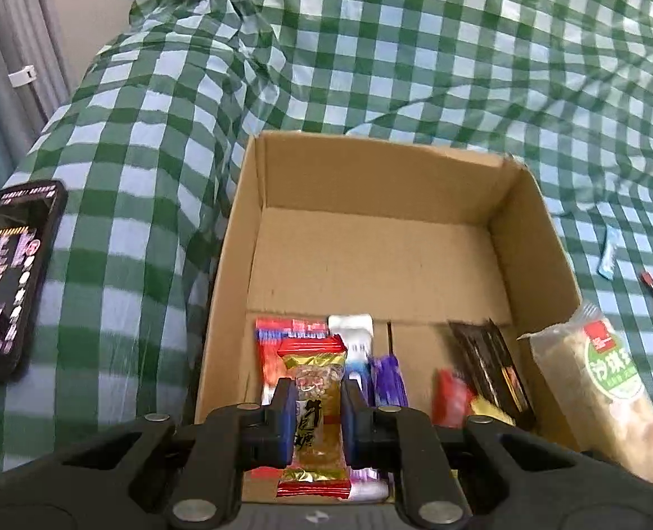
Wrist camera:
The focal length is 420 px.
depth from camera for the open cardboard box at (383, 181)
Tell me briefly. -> Somewhere near 42.7 cm.
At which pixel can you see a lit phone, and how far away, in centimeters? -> (2, 277), 21.5 cm
